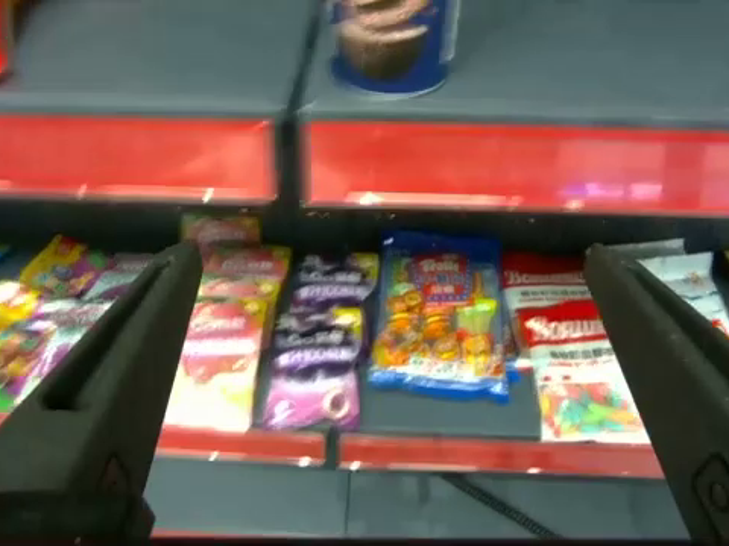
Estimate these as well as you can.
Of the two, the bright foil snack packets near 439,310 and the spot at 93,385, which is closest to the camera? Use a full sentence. The bright foil snack packets near 439,310 and the spot at 93,385 differ in depth, and the closer of them is the spot at 93,385.
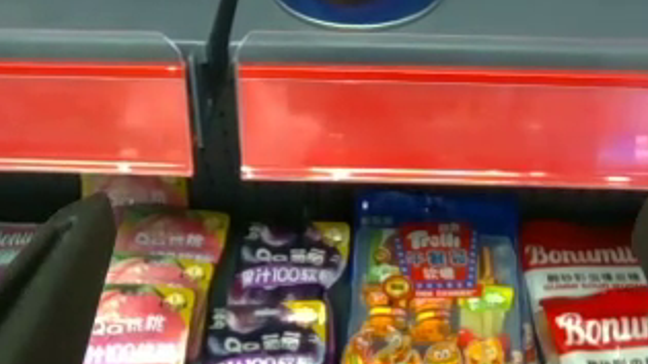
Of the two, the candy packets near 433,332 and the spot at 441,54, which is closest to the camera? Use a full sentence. The candy packets near 433,332 and the spot at 441,54 differ in depth, and the closer of them is the spot at 441,54.
